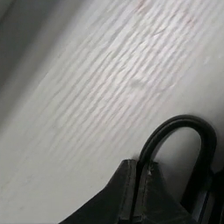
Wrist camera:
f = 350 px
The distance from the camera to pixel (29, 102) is 16.2 cm.
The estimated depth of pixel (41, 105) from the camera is 16.0 cm.
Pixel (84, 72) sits 15.4 cm from the camera.
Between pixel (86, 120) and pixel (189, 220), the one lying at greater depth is pixel (86, 120).
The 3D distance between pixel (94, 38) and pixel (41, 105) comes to 3.9 cm.
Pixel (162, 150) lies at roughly 14.7 cm from the camera.
